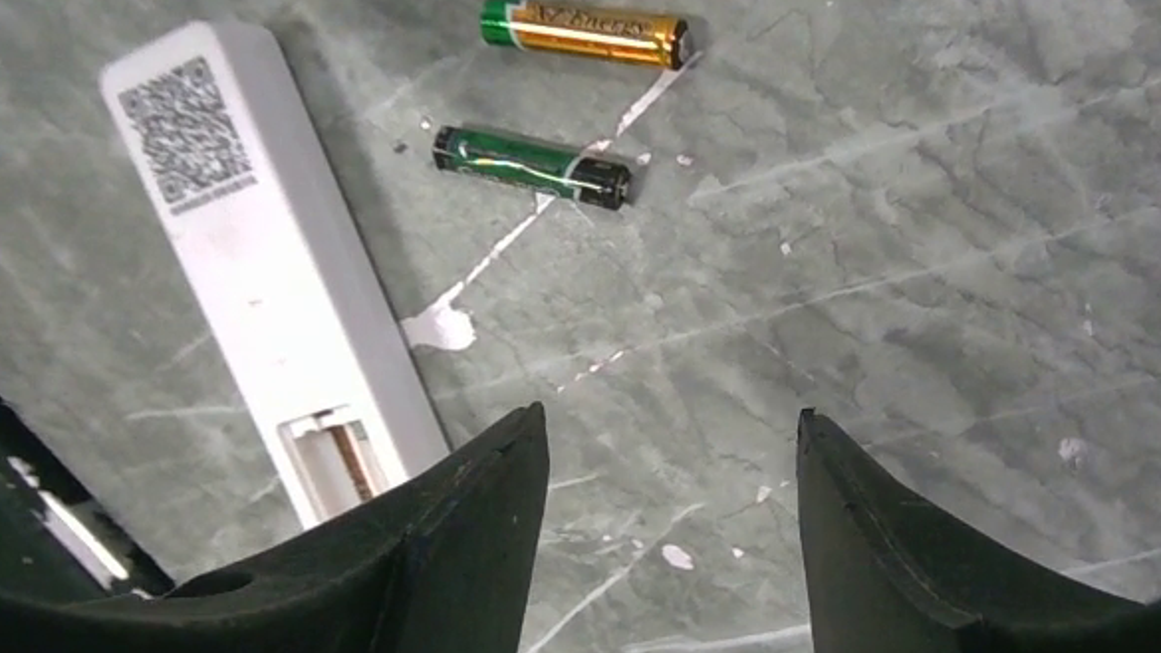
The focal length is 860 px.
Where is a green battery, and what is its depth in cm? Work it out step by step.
Pixel: (528, 163)
Endpoints: (433, 141), (630, 187)
Span in the image = √((630 - 433)² + (187 - 141)²) = 202 px
True span ≈ 4.4 cm
Distance from the camera = focal length · true span / span in the image = 860 · 4.4 / 202 = 18.7 cm
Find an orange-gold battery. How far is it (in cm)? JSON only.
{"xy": [528, 24], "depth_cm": 17.5}
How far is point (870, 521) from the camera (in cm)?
9.5
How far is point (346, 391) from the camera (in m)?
0.195
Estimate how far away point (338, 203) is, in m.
0.200
